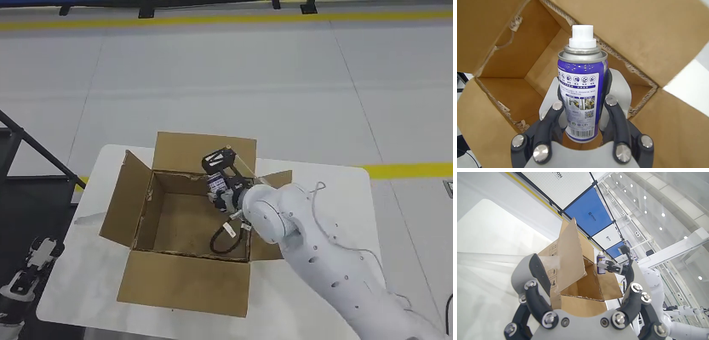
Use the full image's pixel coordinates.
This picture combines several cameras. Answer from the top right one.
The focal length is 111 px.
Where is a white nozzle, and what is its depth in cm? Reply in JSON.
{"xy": [582, 36], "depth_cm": 8.5}
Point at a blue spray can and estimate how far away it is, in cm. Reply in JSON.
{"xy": [579, 89], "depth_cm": 8.9}
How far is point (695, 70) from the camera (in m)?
0.29
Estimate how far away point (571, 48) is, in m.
0.09
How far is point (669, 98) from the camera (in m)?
0.16
